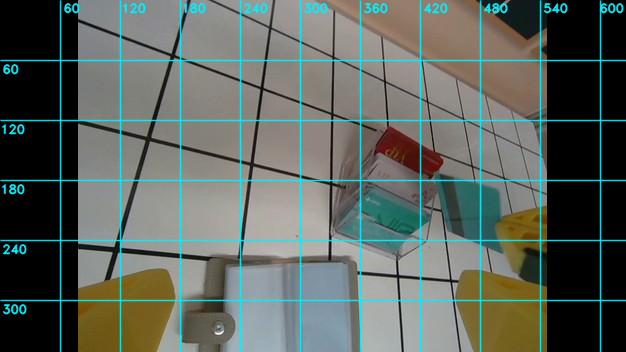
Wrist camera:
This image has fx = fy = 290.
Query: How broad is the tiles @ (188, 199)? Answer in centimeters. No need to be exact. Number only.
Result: 9
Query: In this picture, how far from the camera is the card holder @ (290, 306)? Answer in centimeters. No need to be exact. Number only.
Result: 27
